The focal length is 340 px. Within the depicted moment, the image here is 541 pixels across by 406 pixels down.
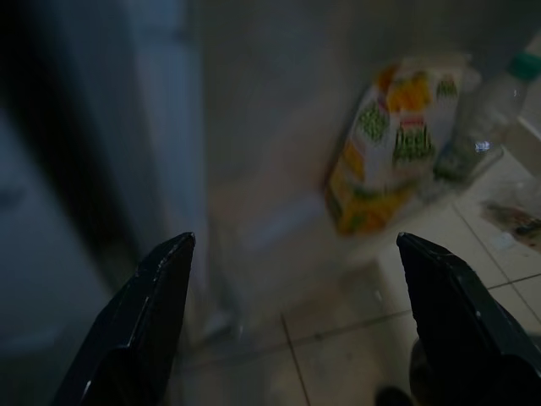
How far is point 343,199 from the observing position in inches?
14.84

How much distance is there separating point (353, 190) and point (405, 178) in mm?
52

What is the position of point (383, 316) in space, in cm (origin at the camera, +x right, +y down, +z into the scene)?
(25.9, 26.1, 78.7)

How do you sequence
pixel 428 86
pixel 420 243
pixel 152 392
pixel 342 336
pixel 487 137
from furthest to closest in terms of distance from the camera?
1. pixel 342 336
2. pixel 487 137
3. pixel 428 86
4. pixel 420 243
5. pixel 152 392

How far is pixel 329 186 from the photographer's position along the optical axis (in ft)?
1.308

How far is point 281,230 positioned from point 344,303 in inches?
18.45

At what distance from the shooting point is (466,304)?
7.2 cm

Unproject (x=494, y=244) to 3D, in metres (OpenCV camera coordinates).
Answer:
(0.563, 0.099, 0.854)

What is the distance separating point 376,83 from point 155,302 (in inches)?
10.95

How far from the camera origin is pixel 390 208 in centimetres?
37.5

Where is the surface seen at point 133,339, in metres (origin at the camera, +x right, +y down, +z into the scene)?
(-0.027, 0.026, 0.065)

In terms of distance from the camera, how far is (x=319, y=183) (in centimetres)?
39.9

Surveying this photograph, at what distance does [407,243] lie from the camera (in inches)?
4.04

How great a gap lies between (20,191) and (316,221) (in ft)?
0.959

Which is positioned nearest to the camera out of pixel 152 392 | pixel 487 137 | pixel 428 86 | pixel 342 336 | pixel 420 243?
pixel 152 392

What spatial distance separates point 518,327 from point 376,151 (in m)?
0.258

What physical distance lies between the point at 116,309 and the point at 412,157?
0.299 meters

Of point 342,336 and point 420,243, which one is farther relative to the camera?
point 342,336

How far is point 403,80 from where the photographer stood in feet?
0.923

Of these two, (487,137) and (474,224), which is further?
(474,224)

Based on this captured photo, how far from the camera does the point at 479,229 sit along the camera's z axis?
874 millimetres

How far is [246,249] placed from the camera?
1.248ft
